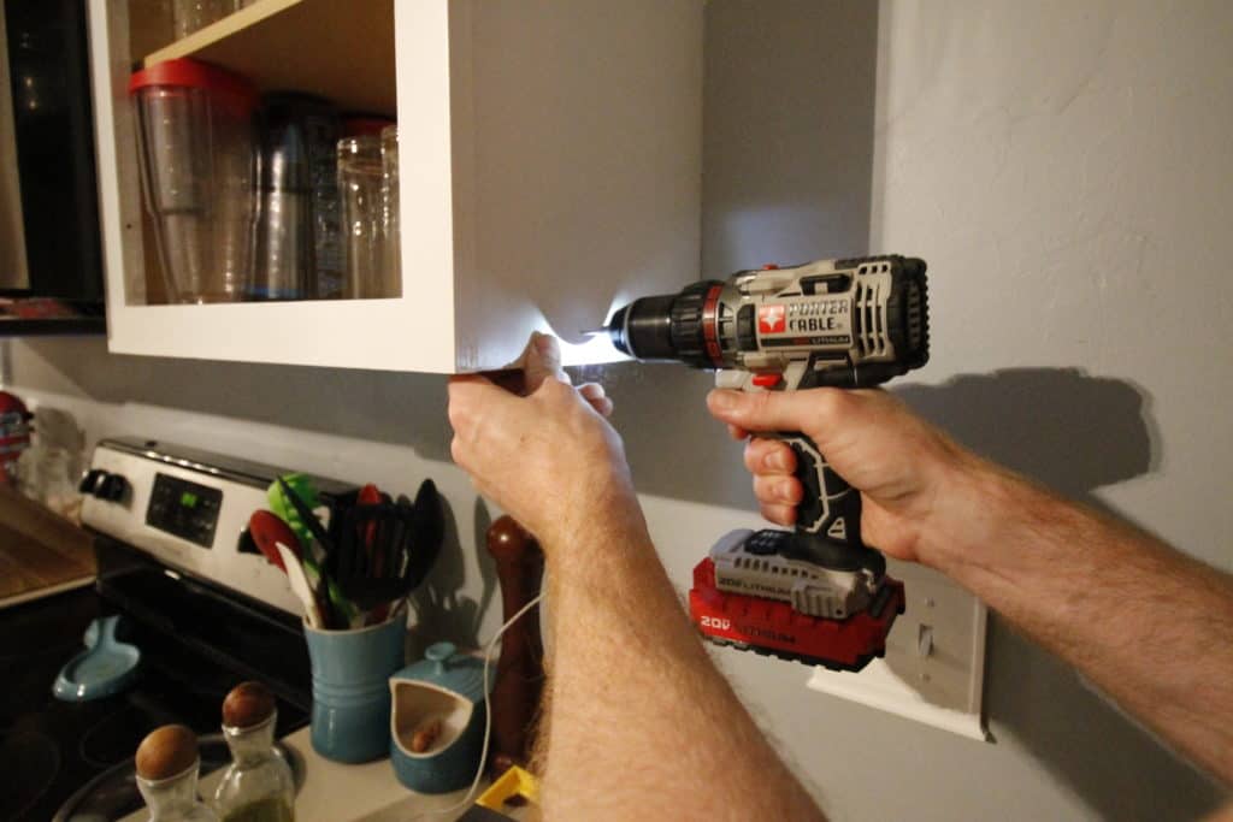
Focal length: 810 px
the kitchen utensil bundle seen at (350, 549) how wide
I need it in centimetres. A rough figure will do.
about 17 cm

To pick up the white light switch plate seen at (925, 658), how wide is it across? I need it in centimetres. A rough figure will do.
about 10 cm

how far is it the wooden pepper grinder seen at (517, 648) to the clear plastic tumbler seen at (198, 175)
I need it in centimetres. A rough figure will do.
about 51 cm

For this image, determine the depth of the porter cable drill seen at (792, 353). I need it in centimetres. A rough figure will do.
about 47 cm

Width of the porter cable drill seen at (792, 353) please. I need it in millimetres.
about 182 mm

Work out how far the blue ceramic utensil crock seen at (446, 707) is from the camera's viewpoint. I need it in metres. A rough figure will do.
about 0.74 m

